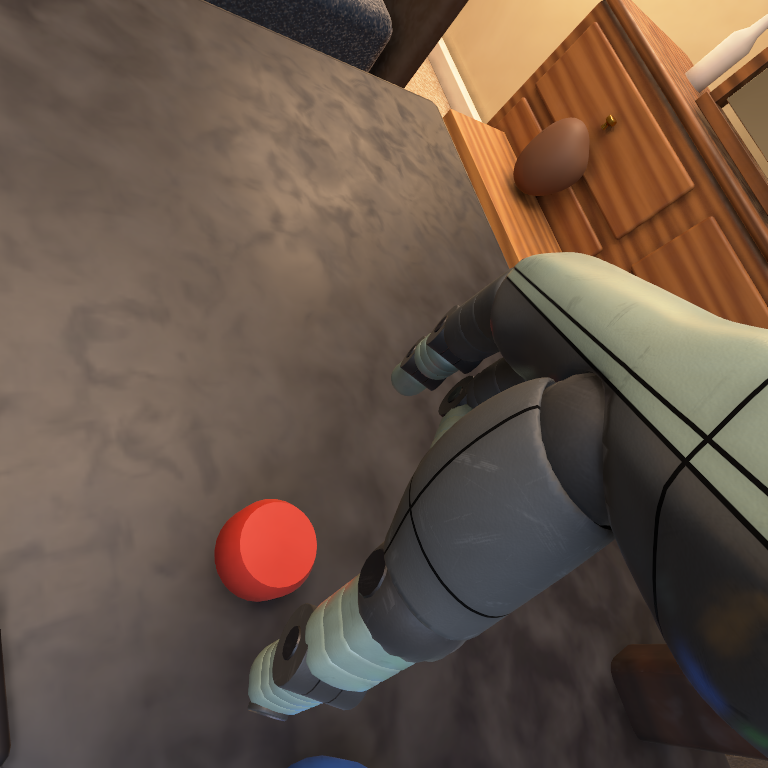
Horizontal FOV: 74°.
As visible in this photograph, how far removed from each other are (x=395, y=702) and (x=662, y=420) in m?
0.279

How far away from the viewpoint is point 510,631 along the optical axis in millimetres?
359

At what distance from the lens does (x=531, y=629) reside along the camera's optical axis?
371 mm

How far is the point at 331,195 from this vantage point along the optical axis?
1.467 feet

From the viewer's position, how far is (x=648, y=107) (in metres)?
1.284

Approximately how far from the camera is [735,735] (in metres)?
0.329

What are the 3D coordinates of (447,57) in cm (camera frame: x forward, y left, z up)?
(255.3, -31.9, 164.1)

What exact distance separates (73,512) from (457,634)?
20.6 centimetres

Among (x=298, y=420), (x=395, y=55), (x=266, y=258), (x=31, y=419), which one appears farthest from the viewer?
(x=395, y=55)

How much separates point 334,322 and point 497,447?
30.3 cm

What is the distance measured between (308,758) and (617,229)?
1.408m

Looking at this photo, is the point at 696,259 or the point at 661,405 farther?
the point at 696,259

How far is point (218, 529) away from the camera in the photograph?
27.1cm

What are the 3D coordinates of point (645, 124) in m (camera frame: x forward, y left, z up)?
(1.278, -0.658, 0.653)

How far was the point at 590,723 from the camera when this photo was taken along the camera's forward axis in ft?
1.201

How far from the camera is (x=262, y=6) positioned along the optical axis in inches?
53.02

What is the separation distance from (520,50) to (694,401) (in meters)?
2.739

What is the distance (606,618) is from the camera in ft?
1.394

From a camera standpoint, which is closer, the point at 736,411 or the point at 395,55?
the point at 736,411

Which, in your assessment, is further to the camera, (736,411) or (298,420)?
(298,420)

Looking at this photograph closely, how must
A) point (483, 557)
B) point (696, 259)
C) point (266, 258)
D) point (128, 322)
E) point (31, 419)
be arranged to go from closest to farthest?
point (483, 557)
point (31, 419)
point (128, 322)
point (266, 258)
point (696, 259)

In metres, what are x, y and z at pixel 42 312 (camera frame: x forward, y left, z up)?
(0.265, 0.178, 0.037)

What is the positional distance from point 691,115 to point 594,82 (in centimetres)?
29.2
